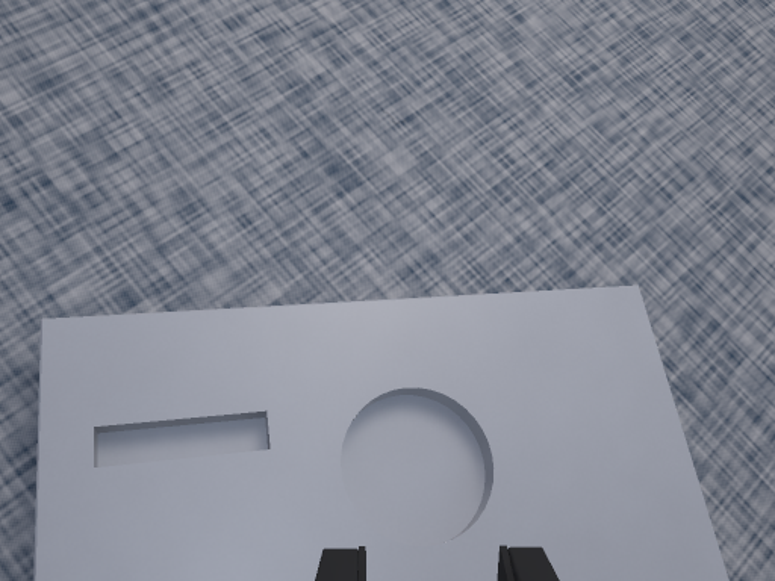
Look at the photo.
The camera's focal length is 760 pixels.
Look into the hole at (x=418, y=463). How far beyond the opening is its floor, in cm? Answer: 0.7 cm
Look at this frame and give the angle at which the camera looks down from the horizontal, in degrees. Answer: 62 deg
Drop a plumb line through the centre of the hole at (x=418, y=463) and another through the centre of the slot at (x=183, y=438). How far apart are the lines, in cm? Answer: 5.7 cm
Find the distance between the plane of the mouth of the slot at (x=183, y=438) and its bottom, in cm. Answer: 0.6 cm
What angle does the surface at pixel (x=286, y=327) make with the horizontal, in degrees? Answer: 0 deg
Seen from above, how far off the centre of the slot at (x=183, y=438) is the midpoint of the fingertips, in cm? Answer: 6.0 cm
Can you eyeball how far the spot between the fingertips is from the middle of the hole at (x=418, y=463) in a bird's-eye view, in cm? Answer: 2.9 cm
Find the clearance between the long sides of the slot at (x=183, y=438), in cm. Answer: 0.9 cm
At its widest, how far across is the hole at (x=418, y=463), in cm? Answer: 3.9 cm
